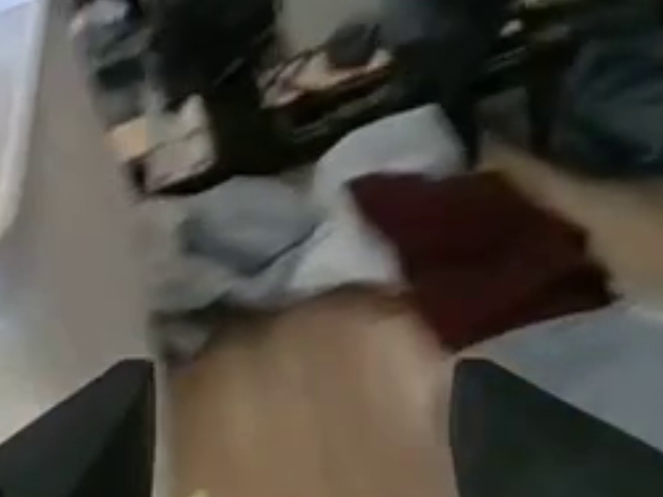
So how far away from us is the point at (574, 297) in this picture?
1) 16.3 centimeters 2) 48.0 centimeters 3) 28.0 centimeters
2
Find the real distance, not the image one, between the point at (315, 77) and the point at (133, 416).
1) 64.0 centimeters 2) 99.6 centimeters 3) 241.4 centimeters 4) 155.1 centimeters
1
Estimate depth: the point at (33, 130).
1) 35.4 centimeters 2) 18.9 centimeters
1
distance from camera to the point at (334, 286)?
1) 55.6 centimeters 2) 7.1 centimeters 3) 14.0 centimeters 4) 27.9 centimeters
1
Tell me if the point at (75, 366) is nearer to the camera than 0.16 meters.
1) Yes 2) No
2
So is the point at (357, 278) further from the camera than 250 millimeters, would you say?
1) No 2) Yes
2
